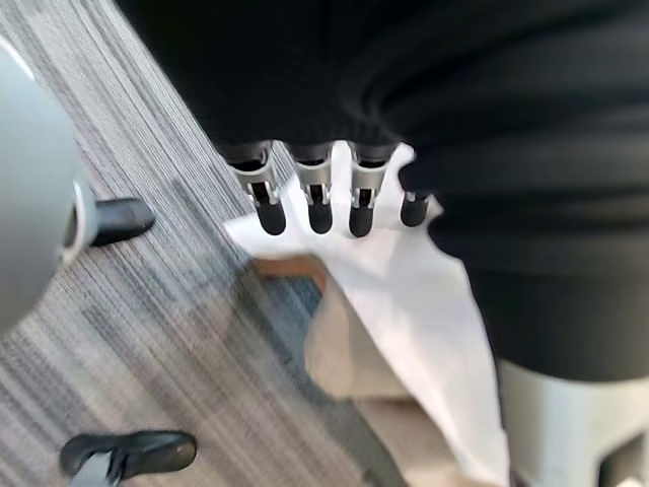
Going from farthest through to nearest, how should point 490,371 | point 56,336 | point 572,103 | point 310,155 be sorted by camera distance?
point 56,336, point 490,371, point 310,155, point 572,103

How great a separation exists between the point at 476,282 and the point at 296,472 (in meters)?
0.700

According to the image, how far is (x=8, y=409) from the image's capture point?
1.517 feet

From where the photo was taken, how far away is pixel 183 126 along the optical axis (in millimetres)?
543

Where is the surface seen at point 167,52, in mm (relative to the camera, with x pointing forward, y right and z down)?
(63, -34, -41)

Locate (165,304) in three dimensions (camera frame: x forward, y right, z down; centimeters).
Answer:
(53.4, -29.1, 9.1)

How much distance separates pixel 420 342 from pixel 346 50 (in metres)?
0.160

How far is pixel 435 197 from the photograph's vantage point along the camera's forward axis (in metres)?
0.065

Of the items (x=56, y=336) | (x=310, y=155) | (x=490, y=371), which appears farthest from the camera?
(x=56, y=336)

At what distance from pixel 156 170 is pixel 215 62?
0.550 m

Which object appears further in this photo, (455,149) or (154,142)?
(154,142)

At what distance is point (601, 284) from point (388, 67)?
0.051 meters

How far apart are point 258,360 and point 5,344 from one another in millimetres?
383

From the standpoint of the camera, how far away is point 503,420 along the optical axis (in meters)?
0.074

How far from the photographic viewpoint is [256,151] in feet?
0.363

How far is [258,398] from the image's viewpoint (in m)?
0.586

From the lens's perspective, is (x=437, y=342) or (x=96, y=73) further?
(x=96, y=73)

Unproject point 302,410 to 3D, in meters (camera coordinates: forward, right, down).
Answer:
(0.616, -0.061, 0.316)

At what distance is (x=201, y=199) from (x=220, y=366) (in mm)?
307

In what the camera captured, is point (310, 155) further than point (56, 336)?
No

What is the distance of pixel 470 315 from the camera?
16.9 centimetres

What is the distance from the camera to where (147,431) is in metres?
0.523

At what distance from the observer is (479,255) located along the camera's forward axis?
0.198 ft
